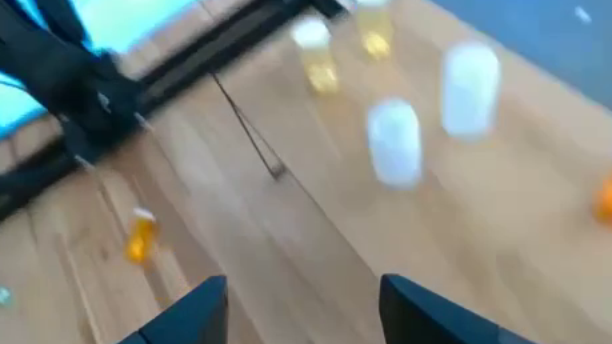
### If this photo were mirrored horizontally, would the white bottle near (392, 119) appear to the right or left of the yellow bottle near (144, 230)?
left

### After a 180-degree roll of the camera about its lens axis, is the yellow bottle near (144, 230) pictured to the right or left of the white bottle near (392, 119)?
right

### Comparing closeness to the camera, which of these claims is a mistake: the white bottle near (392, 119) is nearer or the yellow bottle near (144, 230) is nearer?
the yellow bottle is nearer

